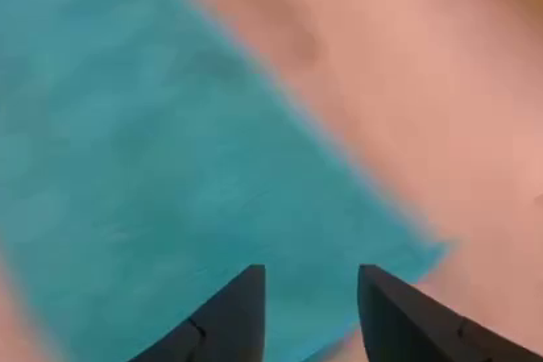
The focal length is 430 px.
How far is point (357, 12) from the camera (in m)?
0.214
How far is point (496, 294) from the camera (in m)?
0.170
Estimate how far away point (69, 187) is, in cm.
20.6
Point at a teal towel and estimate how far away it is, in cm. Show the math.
Location: (150, 178)
Edge pixels: (12, 277), (237, 49)
Apparent size = √((237 - 12)² + (277 - 49)²) = 320 px
Physical size ≈ 15.3 cm
Depth = focal length · physical size / apparent size = 430 · 15.3 / 320 = 20.6 cm
